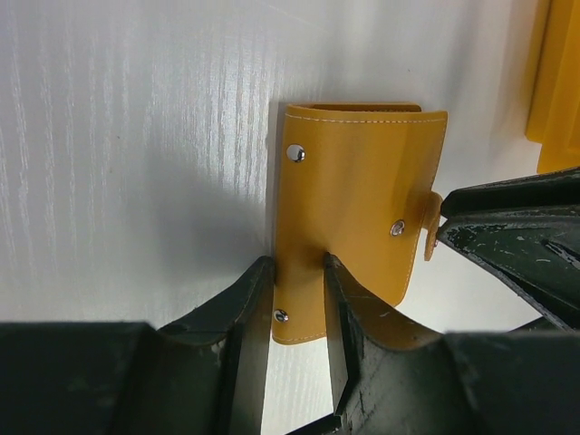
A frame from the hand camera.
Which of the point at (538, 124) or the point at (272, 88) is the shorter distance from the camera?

the point at (272, 88)

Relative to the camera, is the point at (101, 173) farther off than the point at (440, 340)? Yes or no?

yes

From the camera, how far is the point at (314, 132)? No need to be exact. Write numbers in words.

twelve centimetres

